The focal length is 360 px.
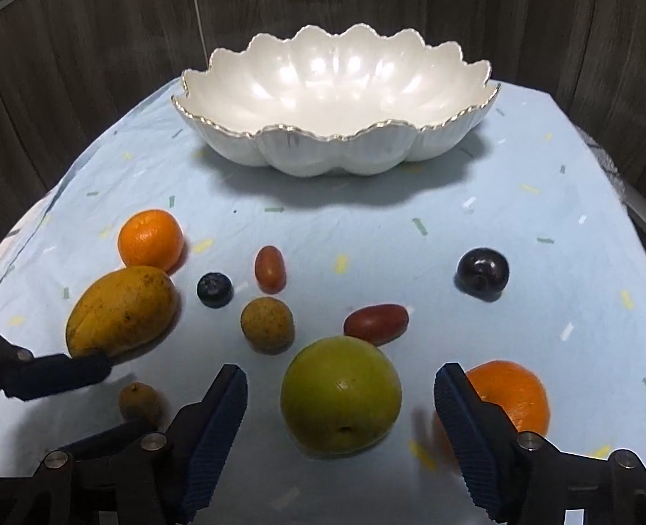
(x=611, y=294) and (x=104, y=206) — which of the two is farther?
(x=104, y=206)

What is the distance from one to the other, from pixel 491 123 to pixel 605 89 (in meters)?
0.192

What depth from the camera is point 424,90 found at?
1.103ft

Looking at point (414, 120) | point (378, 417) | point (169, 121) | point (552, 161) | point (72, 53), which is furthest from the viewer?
point (72, 53)

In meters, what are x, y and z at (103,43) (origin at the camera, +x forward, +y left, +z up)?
(0.434, 0.368, 0.365)

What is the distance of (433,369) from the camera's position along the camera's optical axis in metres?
0.163

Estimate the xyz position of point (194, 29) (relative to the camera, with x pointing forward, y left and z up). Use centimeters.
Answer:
(48.7, 22.0, 39.2)

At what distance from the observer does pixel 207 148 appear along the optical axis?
0.320m

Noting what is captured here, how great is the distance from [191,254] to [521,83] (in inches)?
20.59

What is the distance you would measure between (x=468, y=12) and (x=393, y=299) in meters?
0.578

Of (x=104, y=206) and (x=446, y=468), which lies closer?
(x=446, y=468)

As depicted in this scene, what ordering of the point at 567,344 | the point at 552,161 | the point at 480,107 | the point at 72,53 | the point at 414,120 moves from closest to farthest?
the point at 567,344 < the point at 480,107 < the point at 552,161 < the point at 414,120 < the point at 72,53

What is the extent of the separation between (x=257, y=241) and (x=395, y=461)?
157 mm

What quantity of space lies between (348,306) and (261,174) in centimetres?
14.6

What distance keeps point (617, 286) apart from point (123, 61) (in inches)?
27.90

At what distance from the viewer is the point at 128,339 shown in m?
0.167

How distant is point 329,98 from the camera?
0.365 meters

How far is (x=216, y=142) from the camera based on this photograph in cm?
23.2

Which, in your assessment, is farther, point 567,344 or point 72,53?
point 72,53

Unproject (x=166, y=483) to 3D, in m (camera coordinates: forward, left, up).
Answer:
(0.060, 0.034, -0.046)

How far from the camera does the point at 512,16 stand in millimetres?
395

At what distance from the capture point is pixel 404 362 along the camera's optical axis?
0.549 feet

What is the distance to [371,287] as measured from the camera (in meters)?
0.200
